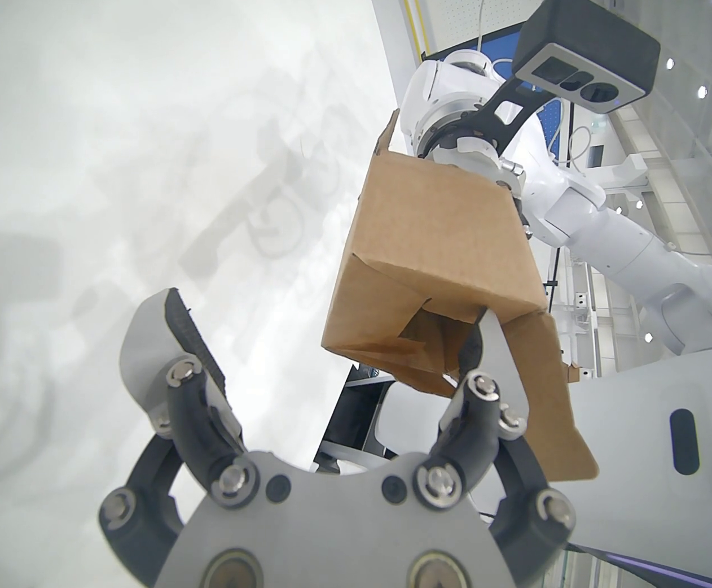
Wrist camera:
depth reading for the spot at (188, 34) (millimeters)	191
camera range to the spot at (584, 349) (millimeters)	4190
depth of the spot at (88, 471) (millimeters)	147
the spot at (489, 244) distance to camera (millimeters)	120
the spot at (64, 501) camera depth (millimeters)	133
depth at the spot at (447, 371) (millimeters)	155
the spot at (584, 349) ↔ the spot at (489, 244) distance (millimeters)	5428
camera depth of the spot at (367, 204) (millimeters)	117
